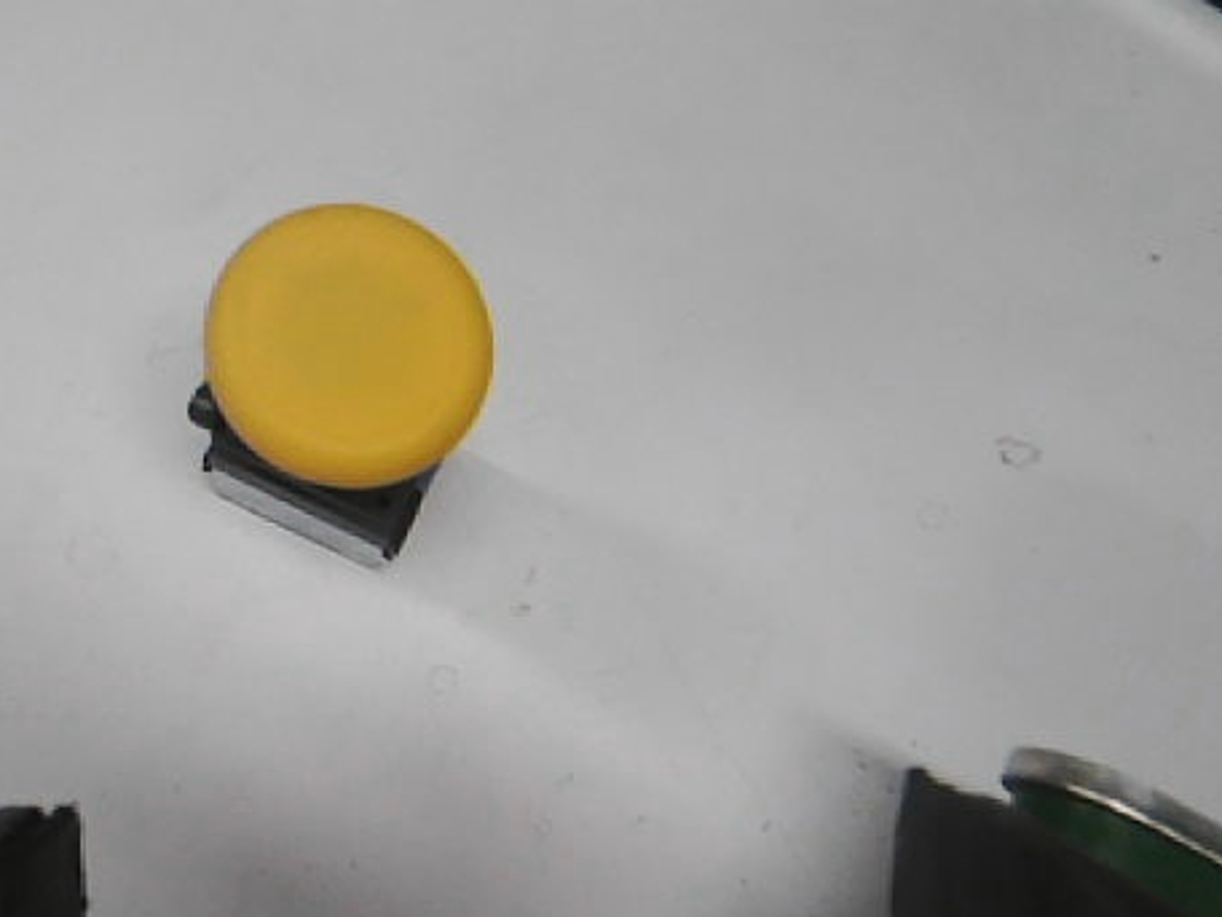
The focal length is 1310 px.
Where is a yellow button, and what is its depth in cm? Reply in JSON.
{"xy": [347, 341], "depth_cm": 17.3}
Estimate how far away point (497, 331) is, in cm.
25.7
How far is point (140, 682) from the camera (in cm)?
23.5
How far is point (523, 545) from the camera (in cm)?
25.2
